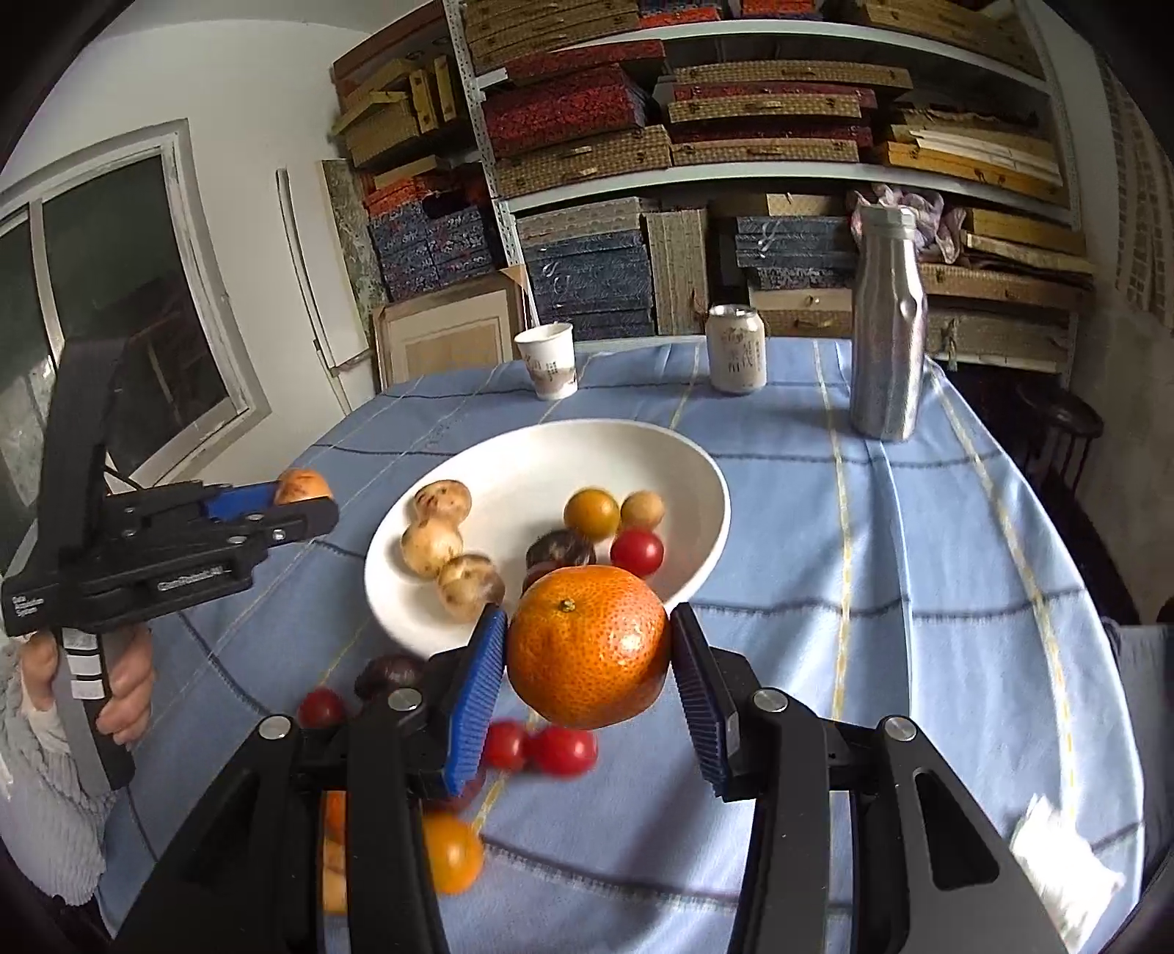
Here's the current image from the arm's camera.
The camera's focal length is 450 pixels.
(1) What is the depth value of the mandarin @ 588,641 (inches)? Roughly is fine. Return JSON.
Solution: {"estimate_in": 4}
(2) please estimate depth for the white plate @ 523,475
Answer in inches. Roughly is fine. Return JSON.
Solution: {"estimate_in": 15}
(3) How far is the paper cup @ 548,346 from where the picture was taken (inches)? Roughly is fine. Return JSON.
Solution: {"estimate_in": 20}
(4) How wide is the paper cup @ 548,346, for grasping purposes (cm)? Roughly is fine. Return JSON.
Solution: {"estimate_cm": 6}
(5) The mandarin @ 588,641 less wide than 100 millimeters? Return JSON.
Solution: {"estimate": true}
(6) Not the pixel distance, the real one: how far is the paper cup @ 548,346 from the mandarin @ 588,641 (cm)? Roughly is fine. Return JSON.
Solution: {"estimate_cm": 46}
